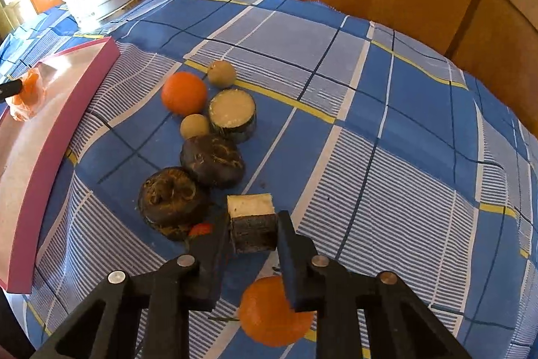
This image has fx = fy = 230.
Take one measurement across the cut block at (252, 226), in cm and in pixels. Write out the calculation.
Physical size ≈ 3.3 cm
Edge pixels: (249, 194), (255, 252)
Apparent size = √((255 - 249)² + (252 - 194)²) = 58 px
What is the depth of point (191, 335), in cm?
10.8
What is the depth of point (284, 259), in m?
0.09
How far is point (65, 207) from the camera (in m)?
0.14
